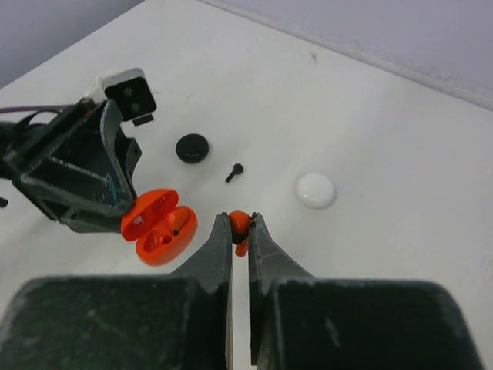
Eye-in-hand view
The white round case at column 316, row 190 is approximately 50 millimeters in width.
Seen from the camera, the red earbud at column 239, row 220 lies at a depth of 131 millimeters.
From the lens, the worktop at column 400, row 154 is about 421 millimeters away.
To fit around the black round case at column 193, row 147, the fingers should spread 49 millimeters.
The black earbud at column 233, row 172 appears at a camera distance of 419 millimeters.
